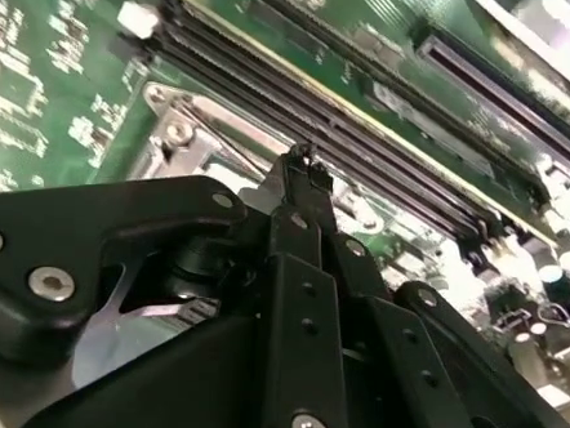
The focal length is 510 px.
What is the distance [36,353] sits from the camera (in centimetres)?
6.8

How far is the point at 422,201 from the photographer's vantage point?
19.1cm

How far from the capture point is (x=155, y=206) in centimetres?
9.7

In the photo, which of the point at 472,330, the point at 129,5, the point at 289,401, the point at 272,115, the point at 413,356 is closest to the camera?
the point at 289,401

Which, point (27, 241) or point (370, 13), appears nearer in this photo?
point (27, 241)

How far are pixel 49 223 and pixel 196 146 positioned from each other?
10.3cm

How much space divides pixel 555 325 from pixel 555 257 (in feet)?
0.139

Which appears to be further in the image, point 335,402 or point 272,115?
point 272,115

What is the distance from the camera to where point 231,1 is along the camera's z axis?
0.132 m

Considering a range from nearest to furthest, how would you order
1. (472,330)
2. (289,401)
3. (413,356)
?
(289,401)
(413,356)
(472,330)

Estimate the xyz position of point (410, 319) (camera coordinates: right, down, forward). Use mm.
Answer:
(24, 20, 99)

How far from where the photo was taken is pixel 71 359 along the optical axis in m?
0.074

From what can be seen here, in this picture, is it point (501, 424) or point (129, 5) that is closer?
point (501, 424)

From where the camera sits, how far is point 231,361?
0.255 feet

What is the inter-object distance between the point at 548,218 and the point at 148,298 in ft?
0.432

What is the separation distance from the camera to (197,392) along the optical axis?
0.229ft

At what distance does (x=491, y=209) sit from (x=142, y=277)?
5.39 inches

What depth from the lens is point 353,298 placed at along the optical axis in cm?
10.5

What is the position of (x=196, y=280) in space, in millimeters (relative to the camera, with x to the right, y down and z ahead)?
(-19, 14, 107)

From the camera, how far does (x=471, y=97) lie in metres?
0.166

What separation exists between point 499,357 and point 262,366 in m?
0.061

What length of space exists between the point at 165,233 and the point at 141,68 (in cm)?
9.4

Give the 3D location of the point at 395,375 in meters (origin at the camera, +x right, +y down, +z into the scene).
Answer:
(0.018, 0.026, 0.083)
